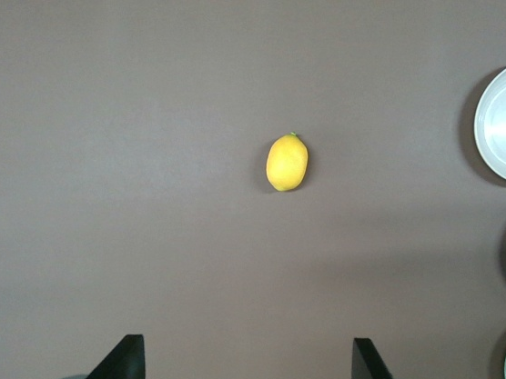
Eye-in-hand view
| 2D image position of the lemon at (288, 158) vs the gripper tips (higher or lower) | Higher. |
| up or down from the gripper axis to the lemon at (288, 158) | Up. |
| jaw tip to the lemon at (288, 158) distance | 0.389 metres. |
